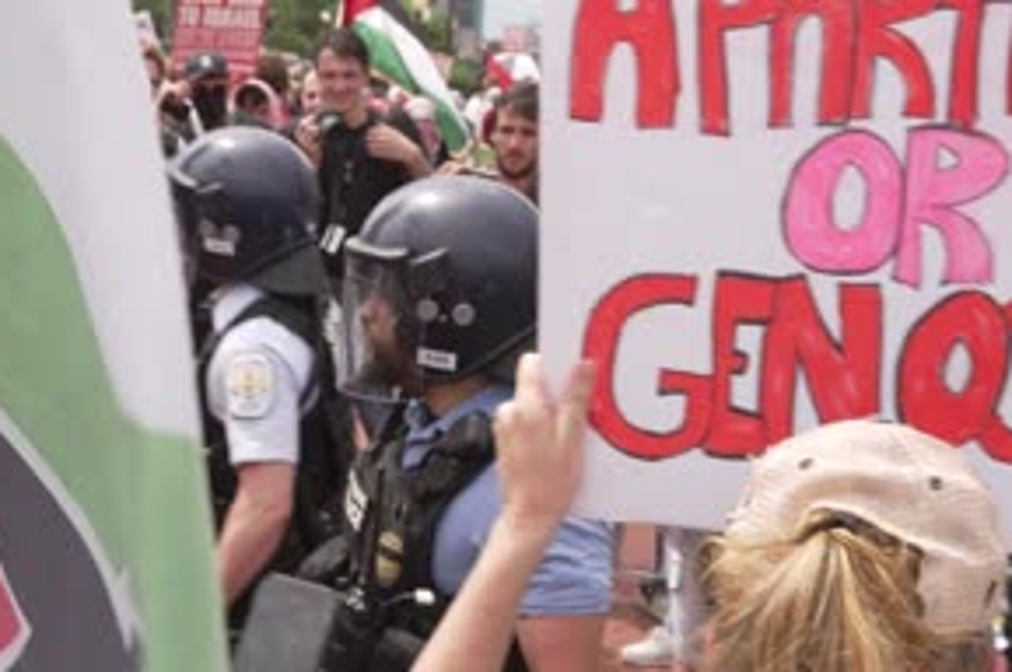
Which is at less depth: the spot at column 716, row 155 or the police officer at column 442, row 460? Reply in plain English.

I'd say the spot at column 716, row 155.

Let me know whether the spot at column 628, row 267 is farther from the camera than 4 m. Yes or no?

No

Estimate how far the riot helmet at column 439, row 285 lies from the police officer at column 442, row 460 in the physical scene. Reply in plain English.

It's about 0.28 m.

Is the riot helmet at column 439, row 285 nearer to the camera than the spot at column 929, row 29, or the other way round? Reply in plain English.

Looks like the spot at column 929, row 29.

